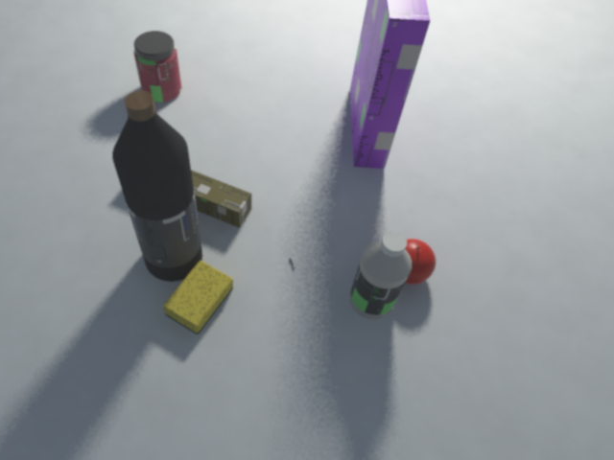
Out of the jar at (157, 65) and the bottle at (380, 276), closest to the camera is the bottle.
The sponge at (199, 297) is at a depth of 73.6 centimetres.
Between the spot at (146, 46) and the spot at (363, 308), the one that lies farther from the camera is the spot at (146, 46).
Seen from the camera, the spot at (146, 81) lies at a depth of 95.2 centimetres.
Measured from the camera, the spot at (200, 261) is 77.1 centimetres away.
The z-distance from the camera to the spot at (234, 196) is 82.7 centimetres.
The distance from the bottle at (380, 276) to the sponge at (199, 297) is 25.2 centimetres.
From where the picture was taken, the spot at (166, 356) is about 71.3 centimetres away.
